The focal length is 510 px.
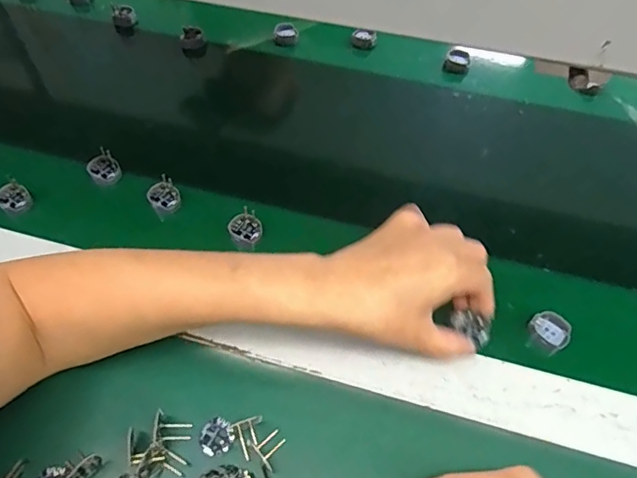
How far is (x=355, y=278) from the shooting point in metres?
0.33

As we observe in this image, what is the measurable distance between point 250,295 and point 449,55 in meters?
0.41

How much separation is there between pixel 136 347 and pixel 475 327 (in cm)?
24.6

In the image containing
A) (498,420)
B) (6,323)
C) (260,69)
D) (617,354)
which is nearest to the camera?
(6,323)

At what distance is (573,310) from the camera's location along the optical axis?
0.43 m

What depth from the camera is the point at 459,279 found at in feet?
1.10

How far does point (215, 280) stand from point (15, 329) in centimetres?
12.5

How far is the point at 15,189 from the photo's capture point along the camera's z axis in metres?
0.47

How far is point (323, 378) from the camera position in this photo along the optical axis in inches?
14.87

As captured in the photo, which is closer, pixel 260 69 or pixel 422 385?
pixel 422 385

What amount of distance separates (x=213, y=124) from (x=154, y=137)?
0.408 ft

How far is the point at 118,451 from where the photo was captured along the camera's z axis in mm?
346

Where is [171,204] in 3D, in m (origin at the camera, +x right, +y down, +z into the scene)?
(-0.133, -0.031, 0.463)

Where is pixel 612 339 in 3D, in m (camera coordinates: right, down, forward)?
(0.237, 0.081, 0.421)

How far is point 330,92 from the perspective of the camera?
1.05 meters

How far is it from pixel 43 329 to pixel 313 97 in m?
0.84

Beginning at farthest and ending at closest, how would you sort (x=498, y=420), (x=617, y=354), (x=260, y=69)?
1. (x=260, y=69)
2. (x=617, y=354)
3. (x=498, y=420)

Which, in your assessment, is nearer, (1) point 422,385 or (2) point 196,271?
(2) point 196,271

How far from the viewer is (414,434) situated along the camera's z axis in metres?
0.37

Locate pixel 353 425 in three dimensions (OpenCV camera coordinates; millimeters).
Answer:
(25, 136, 380)

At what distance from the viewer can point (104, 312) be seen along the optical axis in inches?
12.93

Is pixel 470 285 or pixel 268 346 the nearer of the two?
pixel 470 285

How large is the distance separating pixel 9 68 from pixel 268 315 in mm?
954
